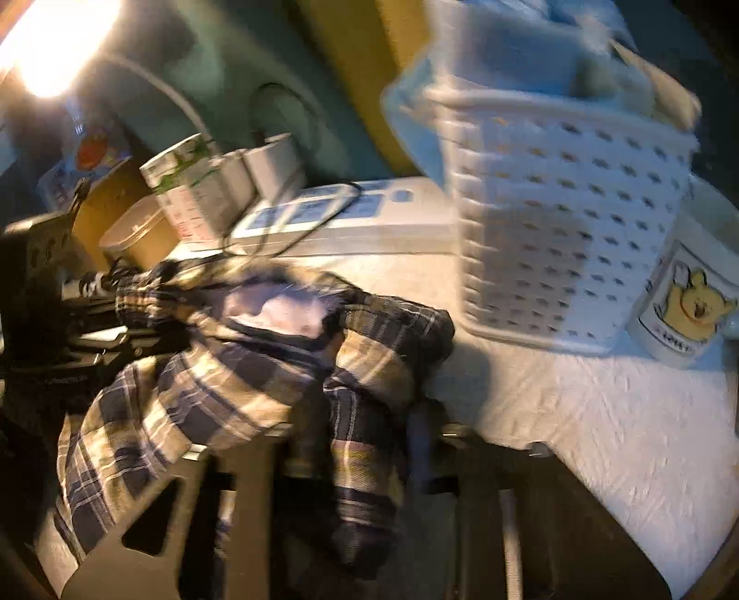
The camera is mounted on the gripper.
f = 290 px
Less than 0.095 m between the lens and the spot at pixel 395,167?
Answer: no
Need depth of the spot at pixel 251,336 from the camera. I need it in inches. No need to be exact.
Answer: Around 5 in.
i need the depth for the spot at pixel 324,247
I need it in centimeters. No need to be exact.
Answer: About 20 cm.
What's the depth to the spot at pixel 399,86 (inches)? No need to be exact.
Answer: The depth is 3 in.
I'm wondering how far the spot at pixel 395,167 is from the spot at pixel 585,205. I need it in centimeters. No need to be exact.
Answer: That's roughly 17 cm.
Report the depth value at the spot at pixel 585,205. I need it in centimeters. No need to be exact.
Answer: The camera is 7 cm from the spot at pixel 585,205.
